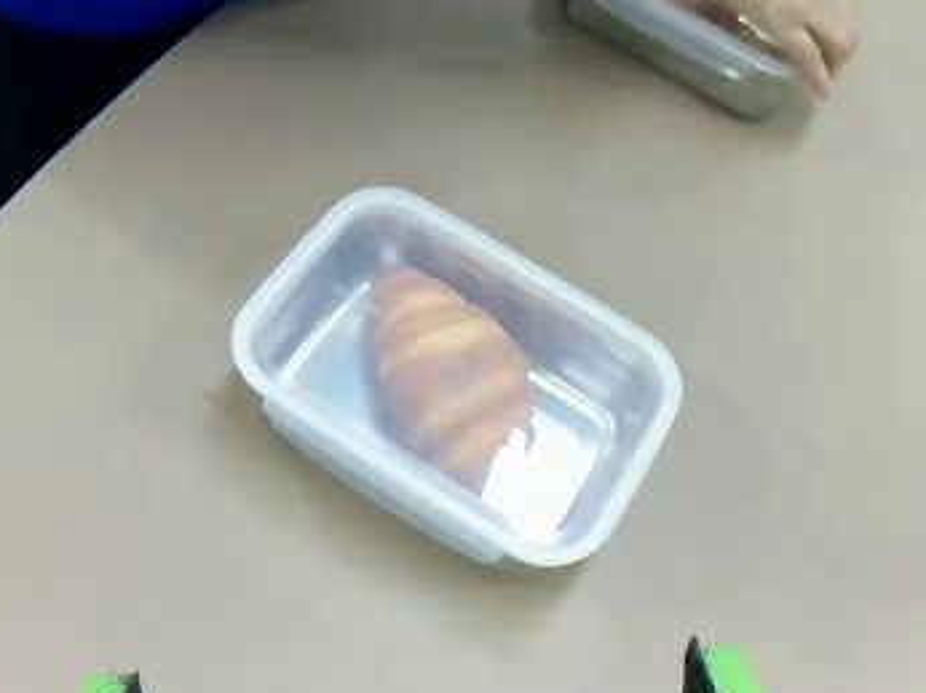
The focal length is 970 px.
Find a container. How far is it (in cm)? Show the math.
Location: (405, 338)
Opposite edges: (274, 272), (633, 491)
Apparent span = √((633 - 274)² + (491 - 272)²) = 421 px
Physical span ≈ 19.3 cm
Depth = focal length × physical span / apparent span = 970 × 19.3 / 421 = 44.5 cm
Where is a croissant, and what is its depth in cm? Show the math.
Location: (453, 373)
Opposite edges: (372, 313), (509, 436)
Apparent span = √((509 - 372)² + (436 - 313)²) = 184 px
Physical span ≈ 9.3 cm
Depth = focal length × physical span / apparent span = 970 × 9.3 / 184 = 49.0 cm
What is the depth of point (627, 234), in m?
0.557
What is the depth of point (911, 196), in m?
0.609
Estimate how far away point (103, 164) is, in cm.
53.5
